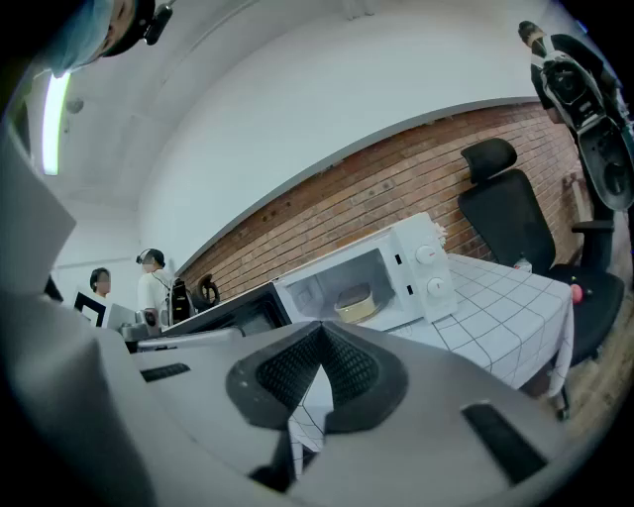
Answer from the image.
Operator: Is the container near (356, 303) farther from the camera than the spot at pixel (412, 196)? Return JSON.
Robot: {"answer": false}
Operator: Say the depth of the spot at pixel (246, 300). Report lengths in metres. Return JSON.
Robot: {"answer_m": 0.311}
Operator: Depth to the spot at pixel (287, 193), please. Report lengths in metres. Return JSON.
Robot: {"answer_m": 0.861}
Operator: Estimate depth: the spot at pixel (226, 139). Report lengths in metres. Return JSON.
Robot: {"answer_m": 0.785}
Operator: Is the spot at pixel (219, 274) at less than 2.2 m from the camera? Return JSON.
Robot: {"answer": true}
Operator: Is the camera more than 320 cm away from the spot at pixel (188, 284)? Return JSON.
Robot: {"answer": false}
